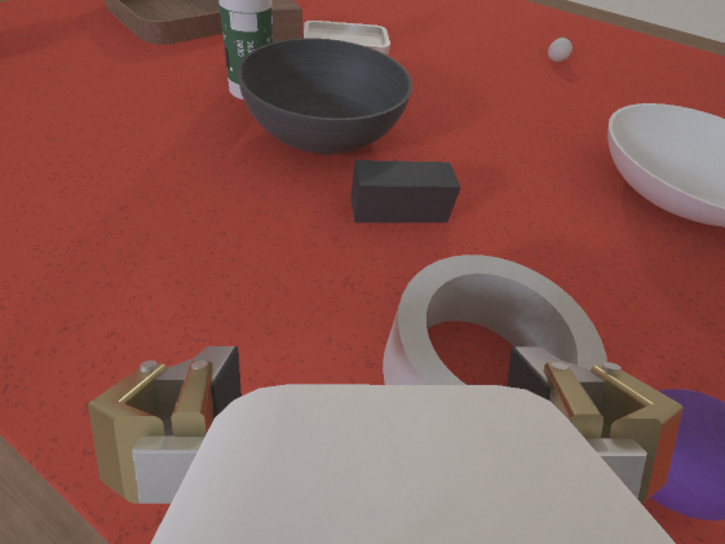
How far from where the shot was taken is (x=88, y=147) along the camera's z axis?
34.6cm

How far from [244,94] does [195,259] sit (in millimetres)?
142

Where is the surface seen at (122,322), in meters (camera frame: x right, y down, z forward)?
(-0.144, 0.030, 0.245)

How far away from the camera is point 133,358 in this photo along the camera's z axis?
23.1cm

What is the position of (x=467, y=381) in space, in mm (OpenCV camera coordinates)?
(60, 64, 250)

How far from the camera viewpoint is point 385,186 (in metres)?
0.30

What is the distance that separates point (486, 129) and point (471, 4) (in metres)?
0.40

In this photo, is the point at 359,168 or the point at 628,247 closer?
the point at 359,168

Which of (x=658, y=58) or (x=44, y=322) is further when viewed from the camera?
(x=658, y=58)

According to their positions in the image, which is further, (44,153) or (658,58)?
(658,58)

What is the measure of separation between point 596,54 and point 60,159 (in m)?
0.68

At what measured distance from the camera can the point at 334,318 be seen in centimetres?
26.6

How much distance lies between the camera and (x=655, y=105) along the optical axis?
426mm

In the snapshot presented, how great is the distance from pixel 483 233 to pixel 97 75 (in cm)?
41.9

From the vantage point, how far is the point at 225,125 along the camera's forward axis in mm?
391

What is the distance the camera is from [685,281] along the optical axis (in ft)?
1.08

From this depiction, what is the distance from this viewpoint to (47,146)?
0.34m
